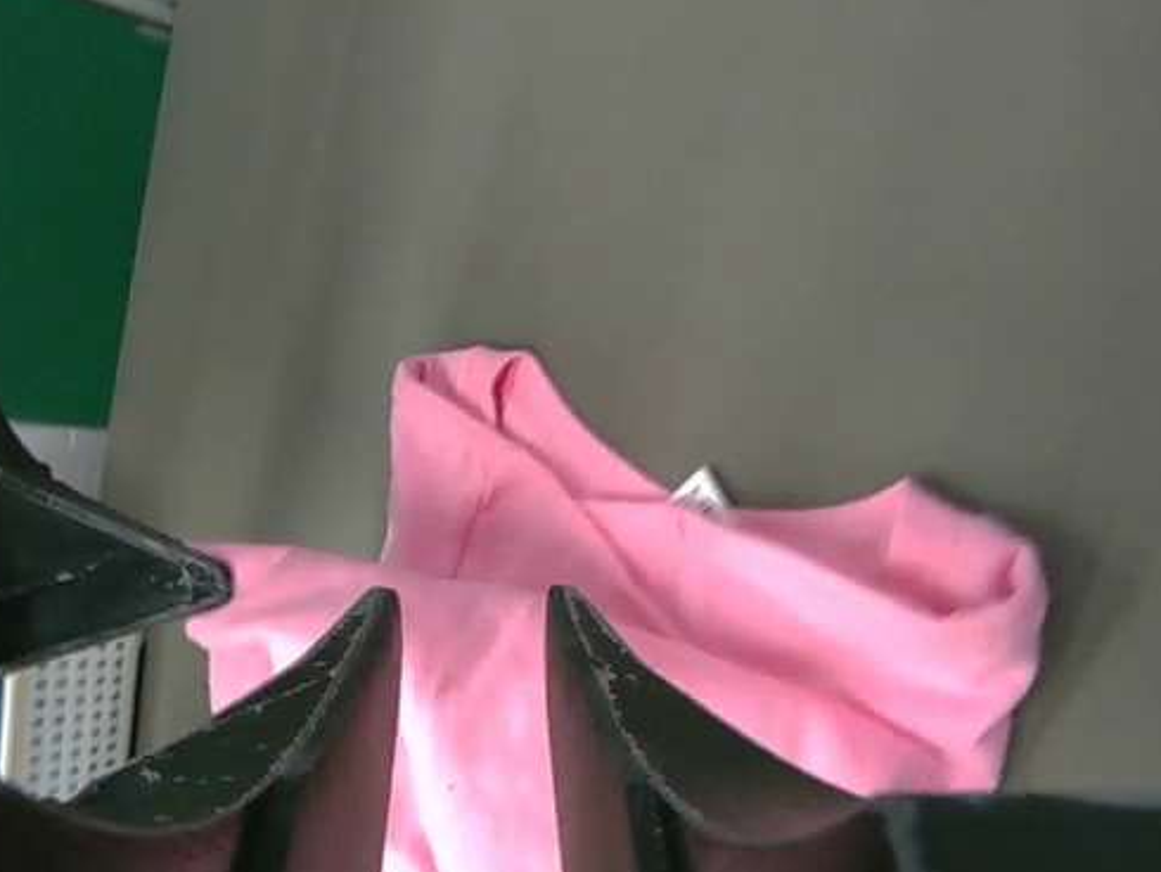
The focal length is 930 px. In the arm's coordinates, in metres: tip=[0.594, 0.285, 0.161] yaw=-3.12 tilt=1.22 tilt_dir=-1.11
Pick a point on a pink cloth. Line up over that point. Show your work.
Pink cloth: at (861, 636)
Where the gripper would land: (818, 608)
Gap right in the picture ≈ 0.010 m
Gap up in the picture ≈ -0.007 m
Picture right, in the arm's axes = (cos(yaw), sin(yaw)) = (cos(-3.12), sin(-3.12)) = (-1.000, -0.022)
Picture up, in the arm's axes = (-sin(yaw), cos(yaw)) = (0.022, -1.000)
Move = gap right · picture right + gap up · picture up = 0.010 · (-1.000, -0.022) + (-0.007) · (0.022, -1.000) = (-0.010, 0.007) m
Goal = tip + move = (0.594, 0.285) + (-0.010, 0.007) = (0.584, 0.292) m
Distance to move = √((-0.010)² + 0.007²) = 0.012 m
Lined up before the move (within 0.02 m)? 0.012 < 0.02, so yes
